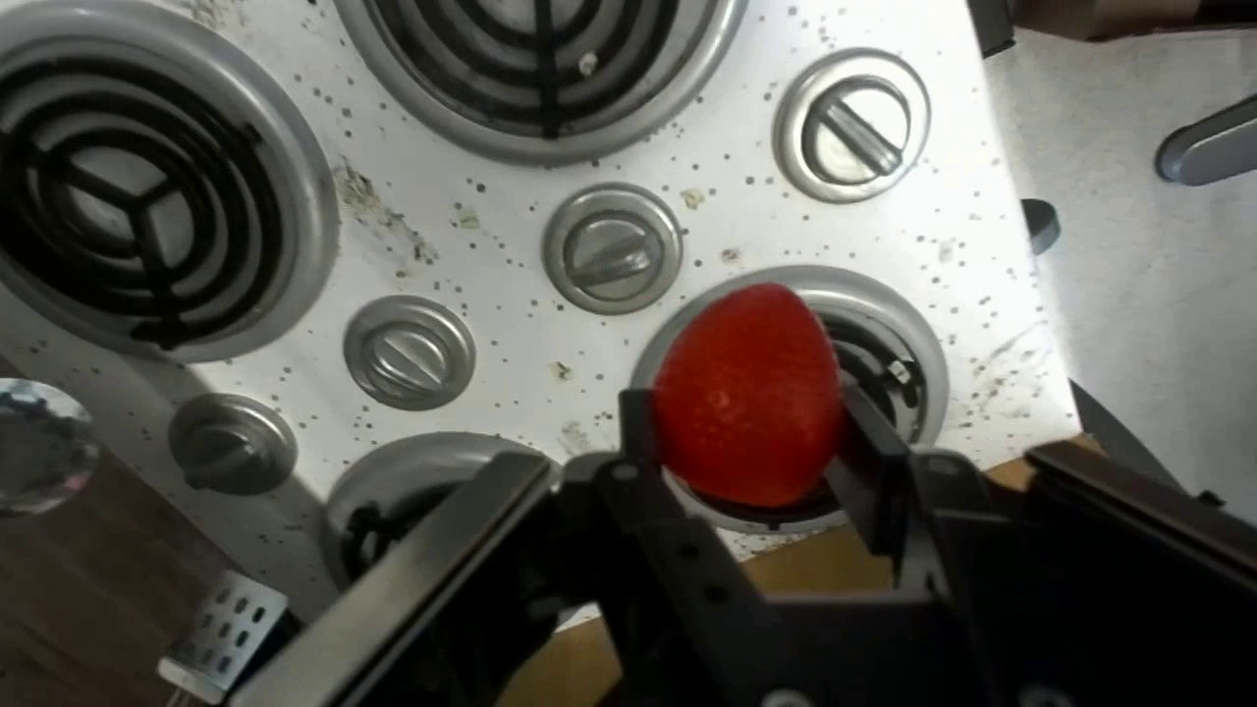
Operator: Edge to edge, how wide is the dimpled red toy fruit?
Robot: Just about 3.9 centimetres.
